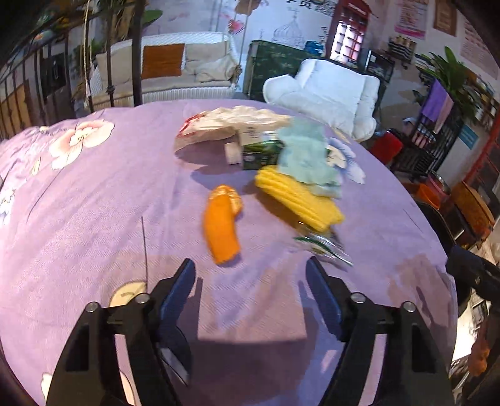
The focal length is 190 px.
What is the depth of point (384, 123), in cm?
201.6
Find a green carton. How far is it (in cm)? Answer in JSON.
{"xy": [261, 155], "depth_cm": 20.6}
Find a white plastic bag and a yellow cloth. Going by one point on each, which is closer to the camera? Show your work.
White plastic bag: pixel (225, 125), depth ≈ 15.0 cm
Yellow cloth: pixel (297, 200), depth ≈ 17.4 cm
Depths: 15.0 < 17.4
Closer: white plastic bag
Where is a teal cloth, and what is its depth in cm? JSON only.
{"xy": [306, 156], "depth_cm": 19.7}
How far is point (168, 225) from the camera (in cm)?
16.0
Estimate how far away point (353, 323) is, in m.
0.059
